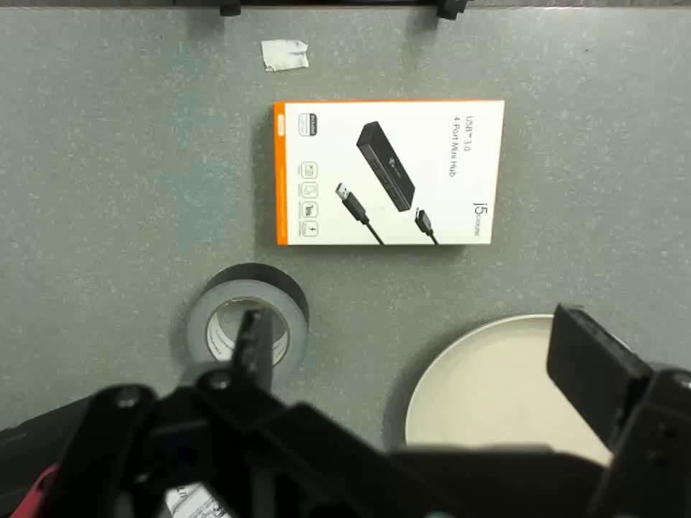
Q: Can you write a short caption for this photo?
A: A gripper hovers over a grey surface with a boxed USB hub, a roll of tape and a pale plate.
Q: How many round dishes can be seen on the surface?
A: There is one round dish on the surface.
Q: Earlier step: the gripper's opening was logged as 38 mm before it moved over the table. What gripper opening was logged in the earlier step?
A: 38 mm
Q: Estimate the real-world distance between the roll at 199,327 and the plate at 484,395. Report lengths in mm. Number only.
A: 312
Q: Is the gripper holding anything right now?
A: No, the gripper's jaws are open and nothing is held between them.
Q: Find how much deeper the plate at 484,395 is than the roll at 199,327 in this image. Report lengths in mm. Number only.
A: 83
